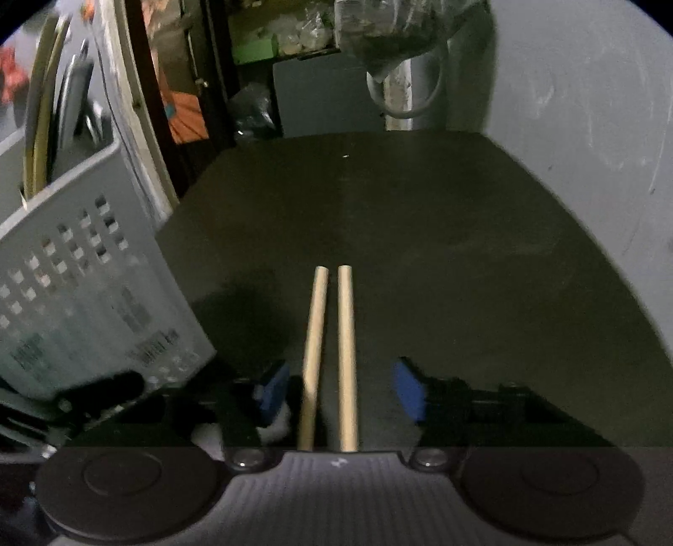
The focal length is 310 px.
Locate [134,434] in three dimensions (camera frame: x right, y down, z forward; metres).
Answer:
(-0.047, 0.032, 0.054)

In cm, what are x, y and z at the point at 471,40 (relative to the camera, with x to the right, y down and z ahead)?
(24.0, -46.6, 39.9)

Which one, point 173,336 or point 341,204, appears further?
point 341,204

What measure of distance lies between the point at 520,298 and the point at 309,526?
0.699 ft

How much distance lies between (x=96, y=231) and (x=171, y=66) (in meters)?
1.66

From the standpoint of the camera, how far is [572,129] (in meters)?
0.24

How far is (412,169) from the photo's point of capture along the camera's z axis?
1.170 feet

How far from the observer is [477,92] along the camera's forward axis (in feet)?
1.48

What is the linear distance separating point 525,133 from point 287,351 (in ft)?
1.37

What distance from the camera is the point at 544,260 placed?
8.81 inches

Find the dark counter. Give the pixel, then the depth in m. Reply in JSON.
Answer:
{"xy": [462, 261], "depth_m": 0.233}

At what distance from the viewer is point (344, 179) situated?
0.35 meters

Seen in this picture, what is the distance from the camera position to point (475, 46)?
39.1cm

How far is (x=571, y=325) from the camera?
0.18m

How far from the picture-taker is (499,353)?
0.565 feet

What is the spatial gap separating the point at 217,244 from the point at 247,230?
0.106ft

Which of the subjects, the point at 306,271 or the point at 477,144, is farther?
the point at 477,144

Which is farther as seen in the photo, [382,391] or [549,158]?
[549,158]
